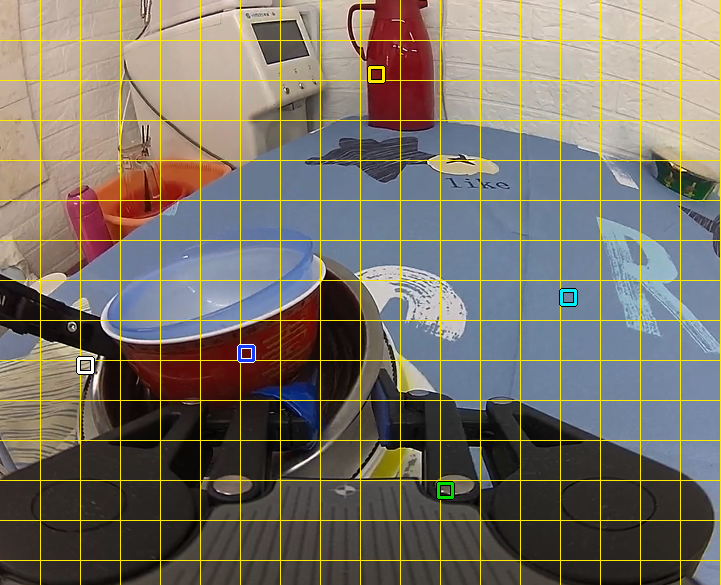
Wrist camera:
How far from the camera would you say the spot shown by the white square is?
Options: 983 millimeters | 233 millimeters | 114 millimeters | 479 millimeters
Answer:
233 millimeters
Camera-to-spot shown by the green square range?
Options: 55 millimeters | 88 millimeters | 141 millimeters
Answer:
55 millimeters
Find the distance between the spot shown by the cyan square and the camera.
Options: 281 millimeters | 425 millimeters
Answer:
281 millimeters
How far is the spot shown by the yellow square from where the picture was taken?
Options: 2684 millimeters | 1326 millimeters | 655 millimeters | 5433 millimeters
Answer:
655 millimeters
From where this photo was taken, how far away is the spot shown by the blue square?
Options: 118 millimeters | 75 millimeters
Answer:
118 millimeters
